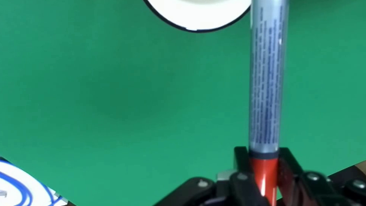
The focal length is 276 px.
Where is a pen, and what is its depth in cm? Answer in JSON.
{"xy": [267, 84], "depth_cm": 14.5}
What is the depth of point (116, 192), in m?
0.564
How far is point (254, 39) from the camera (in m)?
0.142
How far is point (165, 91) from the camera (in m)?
0.381
